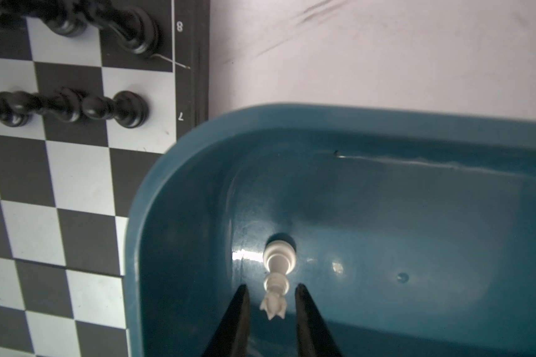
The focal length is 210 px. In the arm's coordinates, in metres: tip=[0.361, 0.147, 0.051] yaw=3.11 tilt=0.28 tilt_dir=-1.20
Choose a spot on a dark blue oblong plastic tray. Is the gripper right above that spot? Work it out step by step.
Dark blue oblong plastic tray: at (424, 208)
Where the gripper would land: (267, 296)
Offset right in the image ≈ 0.082 m
Offset up in the image ≈ 0.030 m
Image right, in the arm's axes = (cos(yaw), sin(yaw)) = (cos(3.11), sin(3.11)) = (-1.000, 0.032)
Image up, in the arm's axes = (-sin(yaw), cos(yaw)) = (-0.032, -1.000)
Move = offset right * image right + offset up * image up = 0.082 * (-1.000, 0.032) + 0.030 * (-0.032, -1.000) = (-0.083, -0.027) m
New position = tip + move = (0.361, 0.147) + (-0.083, -0.027) = (0.278, 0.120) m
Length of the move = sqrt((-0.083)^2 + (-0.027)^2) = 0.087 m
Lined up (within 0.02 m)? 0.087 >= 0.02, so no
